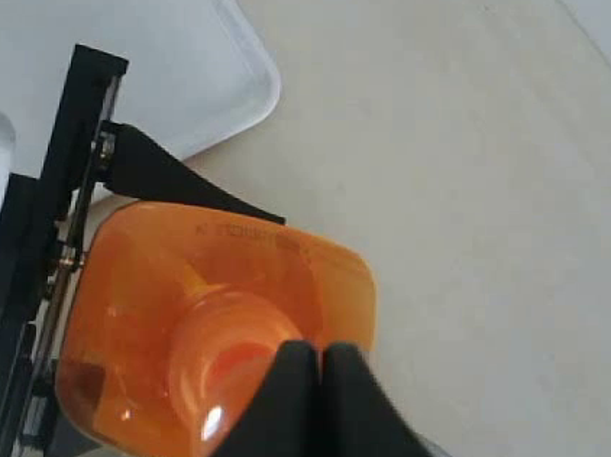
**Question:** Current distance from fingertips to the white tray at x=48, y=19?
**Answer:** About 39 centimeters straight-line.

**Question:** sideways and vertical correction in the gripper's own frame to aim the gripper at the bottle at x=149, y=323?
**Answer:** You'd move 5 centimeters to the left and 3 centimeters down.

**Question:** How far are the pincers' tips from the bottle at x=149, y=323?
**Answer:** The gap is 10 centimeters.

